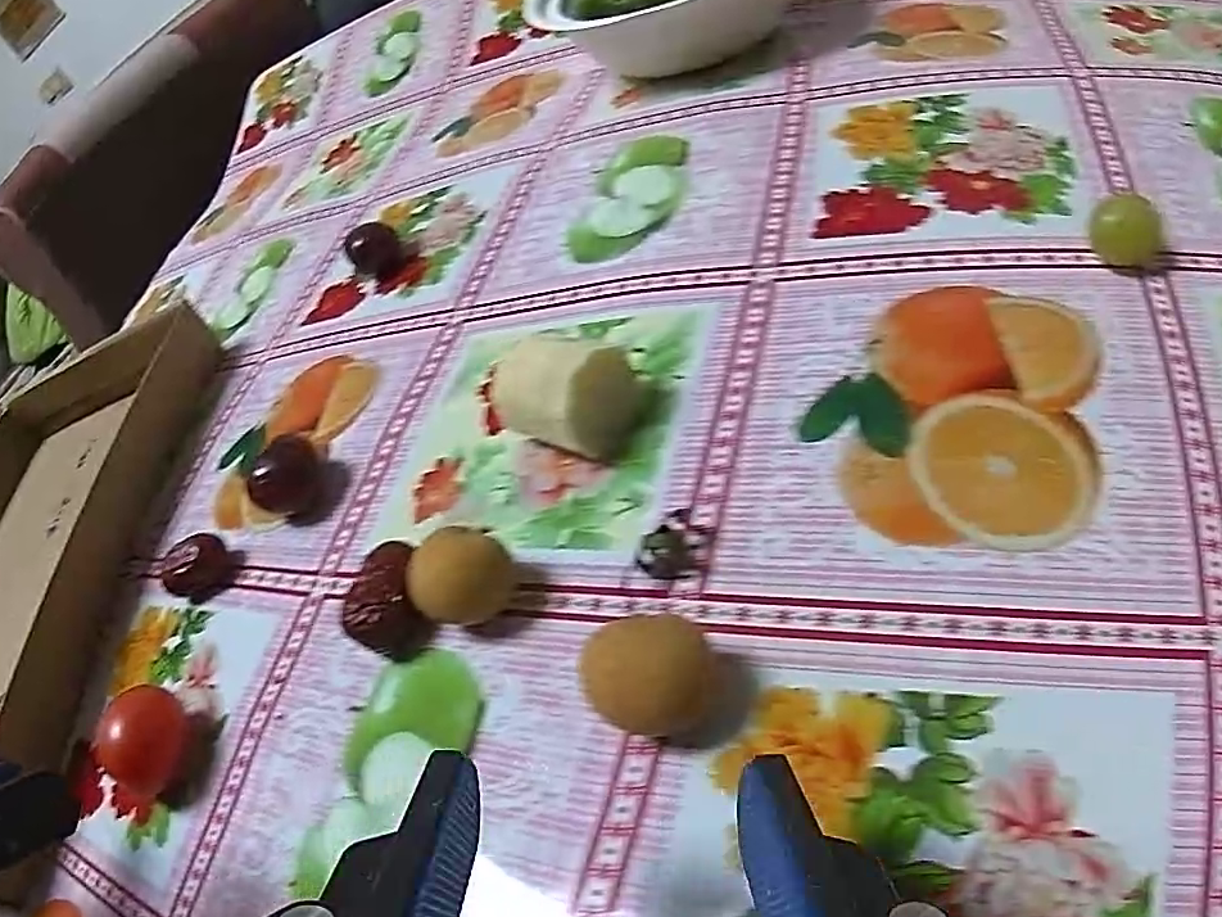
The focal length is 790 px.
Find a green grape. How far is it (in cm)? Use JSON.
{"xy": [1128, 229], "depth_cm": 16.8}
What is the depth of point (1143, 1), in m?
0.247
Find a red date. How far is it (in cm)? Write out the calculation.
Pixel: (381, 614)
Opposite edges: (368, 553), (396, 660)
Size in the image = √((396 - 368)² + (660 - 553)²) = 111 px
Real size ≈ 3.0 cm
Distance = focal length · real size / size in the image = 790 · 3.0 / 111 = 21.4 cm
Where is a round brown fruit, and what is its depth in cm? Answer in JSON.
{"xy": [651, 672], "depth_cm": 15.5}
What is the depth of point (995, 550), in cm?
15.7
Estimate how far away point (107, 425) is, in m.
0.392
